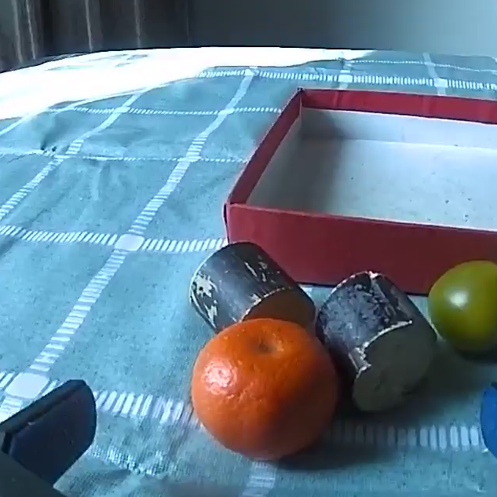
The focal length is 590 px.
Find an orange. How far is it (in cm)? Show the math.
Location: (264, 378)
Edges: (200, 420), (329, 356)
Span in the image = sqrt((329 - 200)^2 + (420 - 356)^2) = 144 px
Real span: about 4.2 cm
Depth = focal length * real span / span in the image = 590 * 4.2 / 144 = 17.2 cm
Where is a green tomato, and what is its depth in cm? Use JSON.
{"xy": [473, 301], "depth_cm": 19.8}
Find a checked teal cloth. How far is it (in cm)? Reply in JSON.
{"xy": [20, 244], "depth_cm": 27.7}
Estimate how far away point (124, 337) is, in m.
0.217
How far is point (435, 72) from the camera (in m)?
0.584
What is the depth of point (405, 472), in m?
0.161
